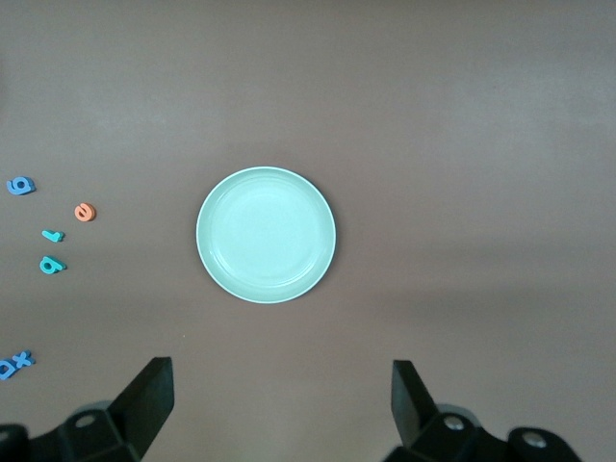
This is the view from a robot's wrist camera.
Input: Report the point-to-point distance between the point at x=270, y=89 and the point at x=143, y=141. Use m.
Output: It's about 0.198 m.
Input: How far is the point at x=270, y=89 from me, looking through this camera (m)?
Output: Approximately 0.518 m.
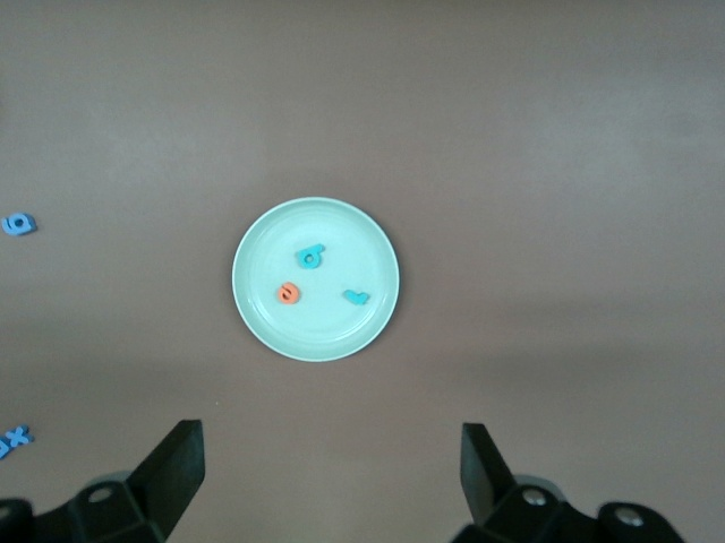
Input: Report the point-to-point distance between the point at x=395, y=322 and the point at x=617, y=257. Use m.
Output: It's about 0.289 m.
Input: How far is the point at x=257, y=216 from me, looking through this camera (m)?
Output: Approximately 0.536 m.
